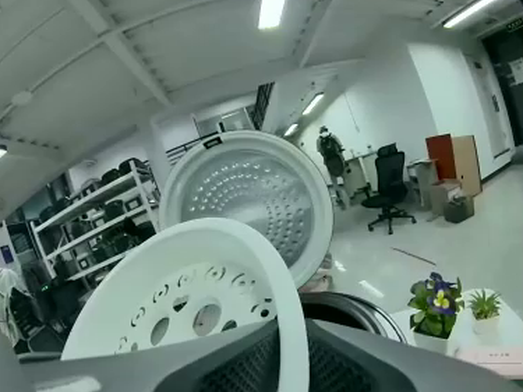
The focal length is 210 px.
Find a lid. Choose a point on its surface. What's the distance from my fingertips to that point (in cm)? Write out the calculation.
Where the fingertips would meet: at (280, 318), depth ~ 10.7 cm
Lid: at (253, 179), depth ~ 31.3 cm
Forward = object depth - fingertip depth = 31.3 - 10.7 = 20.6 cm
Right of the fingertips ~ -5.4 cm
Down from the fingertips ~ -11.3 cm
Total distance = sqrt(forward**2 + right**2 + down**2) = sqrt(20.6**2 + (-5.4)**2 + (-11.3)**2) = 24.1 cm
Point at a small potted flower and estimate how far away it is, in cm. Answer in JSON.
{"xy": [435, 300], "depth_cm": 28.1}
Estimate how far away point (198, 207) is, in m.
0.311
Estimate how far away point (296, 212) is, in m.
0.323
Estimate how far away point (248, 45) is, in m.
2.194
